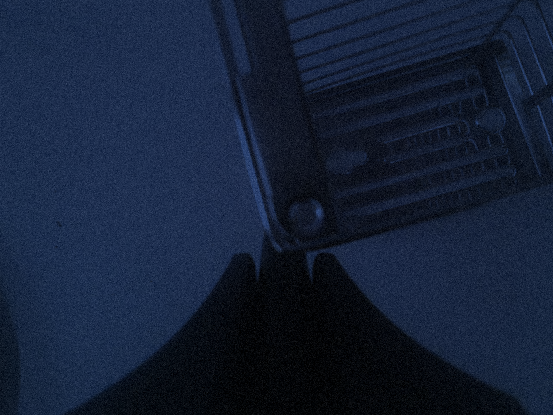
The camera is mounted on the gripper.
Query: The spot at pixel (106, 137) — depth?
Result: 308 mm
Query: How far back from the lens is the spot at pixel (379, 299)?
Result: 276 mm
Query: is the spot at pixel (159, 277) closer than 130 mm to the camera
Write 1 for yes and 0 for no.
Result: 0
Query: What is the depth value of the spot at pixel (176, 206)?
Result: 295 mm
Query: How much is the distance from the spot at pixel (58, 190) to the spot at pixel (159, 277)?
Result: 96 mm
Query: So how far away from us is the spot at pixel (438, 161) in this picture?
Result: 286 mm
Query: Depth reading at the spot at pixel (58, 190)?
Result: 302 mm
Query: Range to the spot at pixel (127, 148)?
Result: 305 mm
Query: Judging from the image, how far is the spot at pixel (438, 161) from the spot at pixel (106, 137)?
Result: 232 mm
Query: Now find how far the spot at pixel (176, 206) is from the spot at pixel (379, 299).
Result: 149 mm
